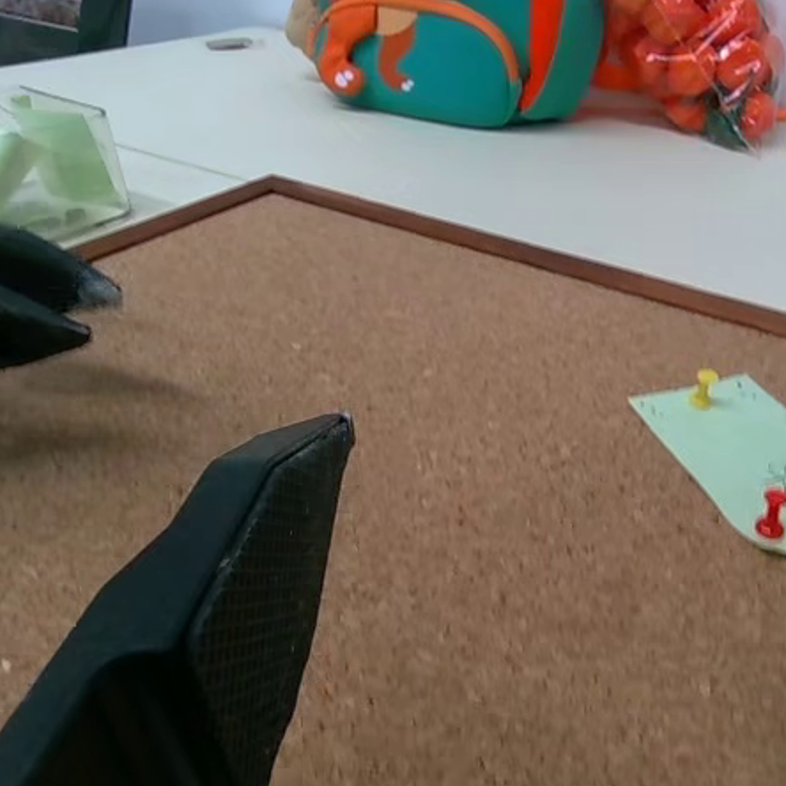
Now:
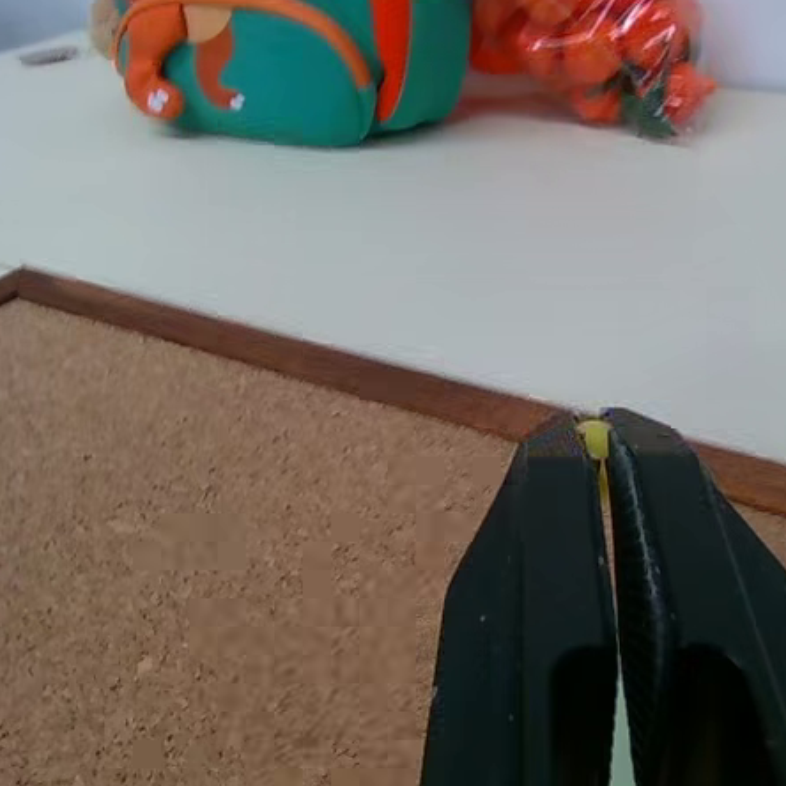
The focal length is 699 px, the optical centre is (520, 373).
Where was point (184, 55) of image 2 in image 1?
[371, 45]
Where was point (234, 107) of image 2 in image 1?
[404, 89]
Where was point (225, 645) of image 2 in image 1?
[476, 370]
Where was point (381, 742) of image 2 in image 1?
[582, 417]
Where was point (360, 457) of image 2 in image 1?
[543, 297]
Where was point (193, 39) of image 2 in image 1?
[381, 33]
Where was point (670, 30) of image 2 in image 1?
[756, 64]
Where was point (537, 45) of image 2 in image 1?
[651, 57]
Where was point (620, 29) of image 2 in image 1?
[717, 56]
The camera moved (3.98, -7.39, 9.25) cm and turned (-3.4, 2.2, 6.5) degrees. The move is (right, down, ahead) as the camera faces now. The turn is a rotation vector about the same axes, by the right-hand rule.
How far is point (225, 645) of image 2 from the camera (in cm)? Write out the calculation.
Match in image 1: (476, 370)
Lens distortion: small
With the camera's turn undone = (476, 370) rotated by (3.4, -2.2, -6.5) degrees = (447, 335)
Parallax in y = 335 − 645 = -310 px
Pixels from centre = 335 − 373 = -38 px
Depth = (focal length × move down − pixels from centre × move ahead) / parallax = (699 × (-7.39) − (-38) × 9.25) / (-310) = (-5165.61 − (-351.5)) / (-310) = -4814.11 / (-310) = 15.5 cm
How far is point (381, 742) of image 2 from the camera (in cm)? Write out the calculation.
Match in image 1: (582, 417)
Lens distortion: small
With the camera's turn undone = (582, 417) rotated by (3.4, -2.2, -6.5) degrees = (557, 370)
Parallax in y = 370 − 742 = -372 px
Pixels from centre = 370 − 373 = -3 px
Depth = (focal length × move down − pixels from centre × move ahead) / parallax = (699 × (-7.39) − (-3) × 9.25) / (-372) = (-5165.61 − (-27.75)) / (-372) = -5137.86 / (-372) = 13.8 cm
